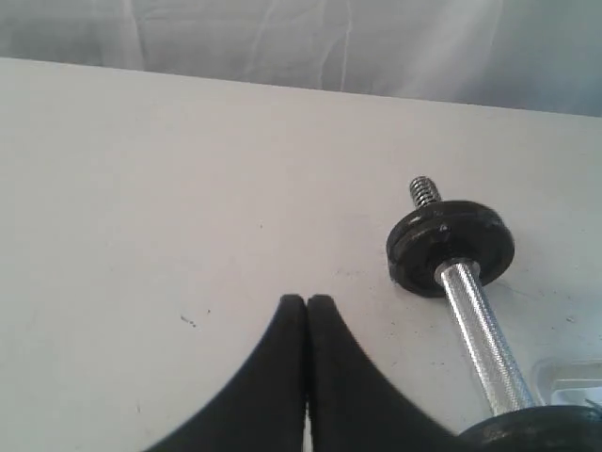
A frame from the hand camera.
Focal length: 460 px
Q1. distance camera point (209, 287)
Measure in centimeters. Answer in a sentence.
A1. I'd say 36 cm.

Q2. Would you say point (512, 423) or point (264, 364) is farther from the camera? Tell me briefly.
A2. Point (512, 423), by depth.

Q3. Tell me how far into the scene point (234, 172) sits, measured from the camera. Measure in centimeters. Answer in a sentence.
A3. Its depth is about 49 cm.

Q4. Please tell me the depth of point (351, 365) as seen from the camera. Measure in centimeters. Tell me briefly.
A4. 8 cm or so.

Q5. What's the as-the-crow-flies distance from point (209, 287) to point (264, 364) (centimeters)? Answer in a sentence.
A5. The distance is about 29 cm.

